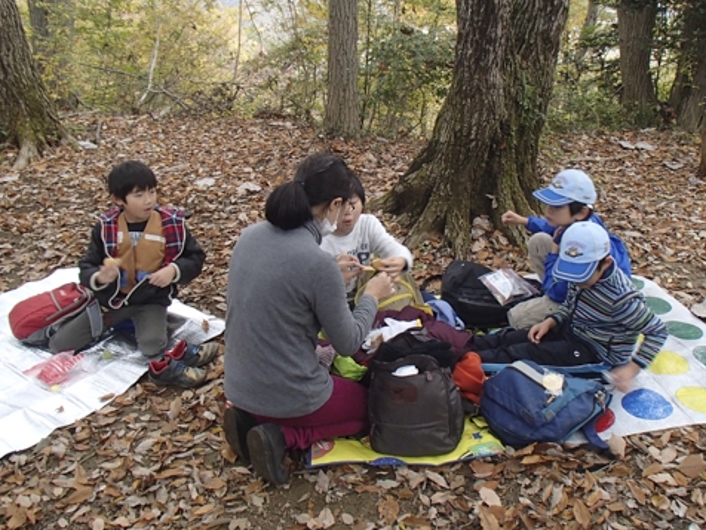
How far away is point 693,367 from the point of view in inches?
145

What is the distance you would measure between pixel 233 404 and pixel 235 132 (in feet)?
21.9

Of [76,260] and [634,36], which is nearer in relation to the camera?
[76,260]

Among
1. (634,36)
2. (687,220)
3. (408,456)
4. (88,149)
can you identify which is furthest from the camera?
(634,36)

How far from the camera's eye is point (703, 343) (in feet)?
12.8

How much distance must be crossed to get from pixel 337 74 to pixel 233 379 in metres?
6.38

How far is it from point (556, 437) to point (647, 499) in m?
0.51

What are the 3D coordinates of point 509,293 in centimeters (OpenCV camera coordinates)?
(118, 21, 412)

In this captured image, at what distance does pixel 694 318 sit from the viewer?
165 inches

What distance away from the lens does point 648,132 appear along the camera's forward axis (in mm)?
9042

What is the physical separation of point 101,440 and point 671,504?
314 cm

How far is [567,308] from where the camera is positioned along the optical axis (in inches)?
143

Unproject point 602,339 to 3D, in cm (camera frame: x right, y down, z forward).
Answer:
(157, 46, 343)

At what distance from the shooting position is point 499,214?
521 cm

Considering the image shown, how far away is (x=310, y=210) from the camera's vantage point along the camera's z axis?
2612 millimetres

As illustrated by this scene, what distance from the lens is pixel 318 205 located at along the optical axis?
2814 millimetres

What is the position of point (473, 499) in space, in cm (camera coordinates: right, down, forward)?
(62, 119, 285)

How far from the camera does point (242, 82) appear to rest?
10914 mm

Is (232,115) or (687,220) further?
(232,115)

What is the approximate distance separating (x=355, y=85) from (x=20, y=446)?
653 cm

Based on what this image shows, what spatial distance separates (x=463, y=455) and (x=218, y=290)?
2711mm

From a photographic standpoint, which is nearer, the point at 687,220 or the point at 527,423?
the point at 527,423

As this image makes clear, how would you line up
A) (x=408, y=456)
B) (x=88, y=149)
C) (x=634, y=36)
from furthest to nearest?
(x=634, y=36) → (x=88, y=149) → (x=408, y=456)
